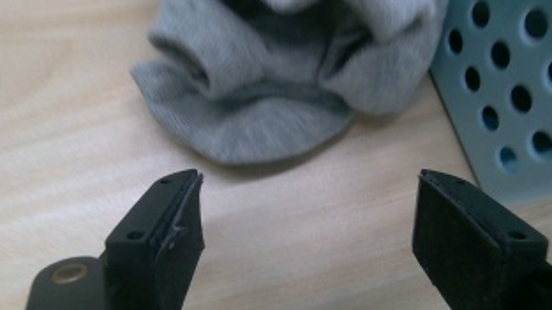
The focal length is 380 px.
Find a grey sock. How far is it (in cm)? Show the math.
Pixel: (295, 41)
Opposite edges: (147, 62), (429, 62)
Apparent size = 429 − 147 = 282 px
Actual size ≈ 9.3 cm
Depth = focal length × actual size / apparent size = 380 × 9.3 / 282 = 12.5 cm
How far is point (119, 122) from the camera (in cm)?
13.9
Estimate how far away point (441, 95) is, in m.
0.151
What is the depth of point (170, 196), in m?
0.084
